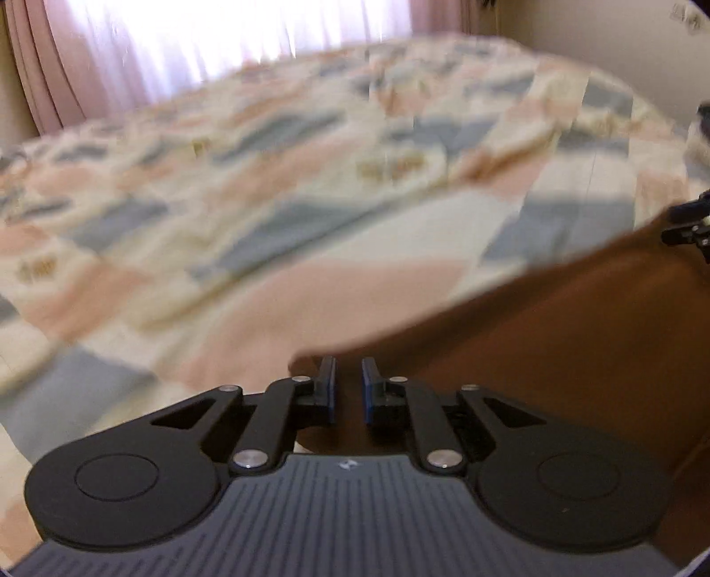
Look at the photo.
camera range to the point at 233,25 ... 114 cm.
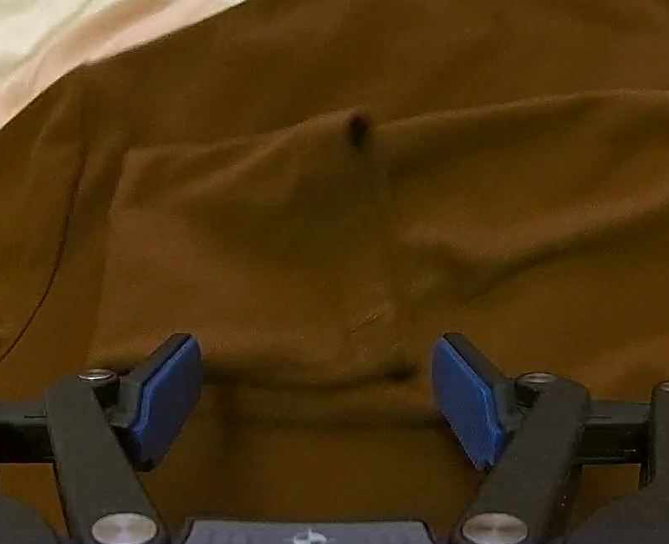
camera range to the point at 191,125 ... 24 cm.
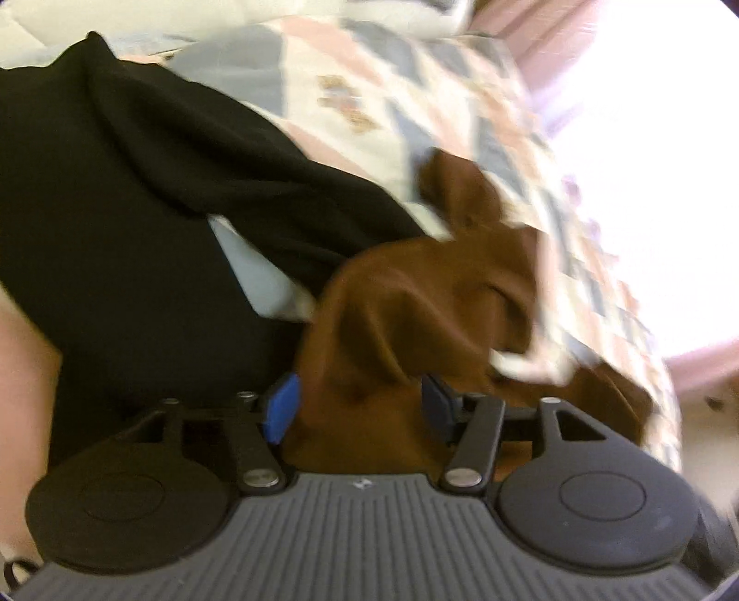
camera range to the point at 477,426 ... 8 cm.
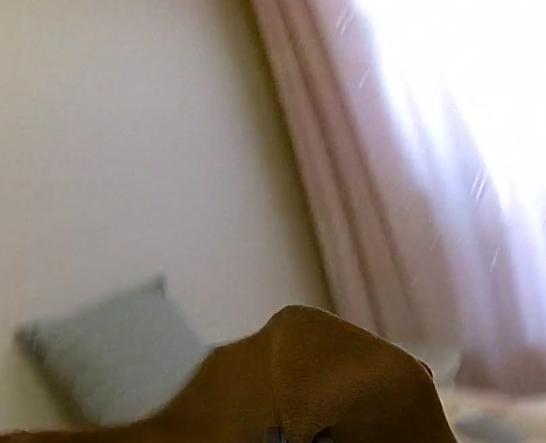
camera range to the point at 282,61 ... 185 cm.
